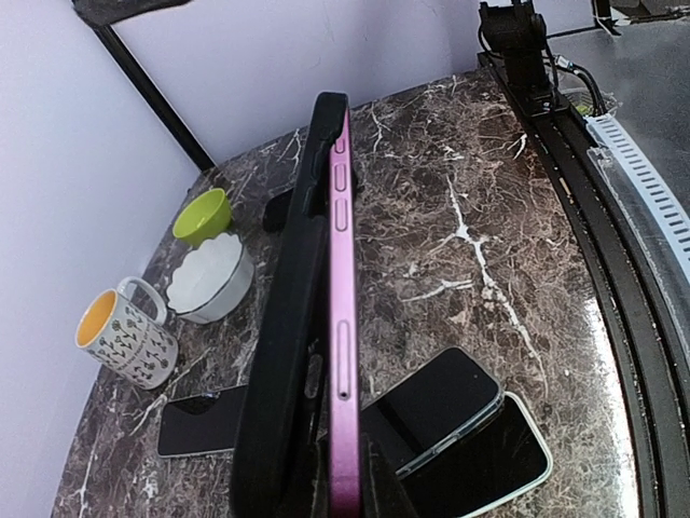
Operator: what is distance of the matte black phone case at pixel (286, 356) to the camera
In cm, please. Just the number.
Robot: 8.4
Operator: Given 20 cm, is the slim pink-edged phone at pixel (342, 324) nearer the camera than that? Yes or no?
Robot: Yes
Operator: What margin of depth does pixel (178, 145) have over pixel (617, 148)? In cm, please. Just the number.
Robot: 54.4
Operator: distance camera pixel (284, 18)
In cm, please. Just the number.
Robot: 64.6
